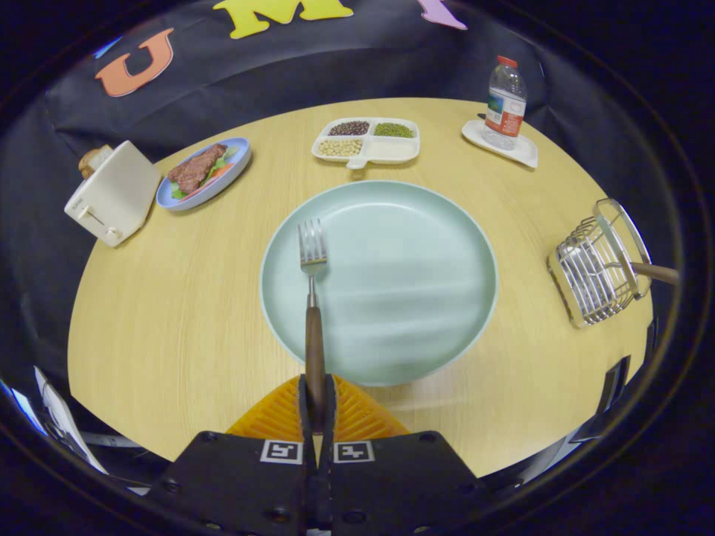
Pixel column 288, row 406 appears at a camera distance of 94 millimetres.
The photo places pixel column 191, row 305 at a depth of 218 millimetres.
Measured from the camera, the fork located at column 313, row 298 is 185 millimetres away.
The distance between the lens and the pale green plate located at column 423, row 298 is 201 millimetres.
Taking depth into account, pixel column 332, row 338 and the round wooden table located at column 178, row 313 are 184 millimetres apart.
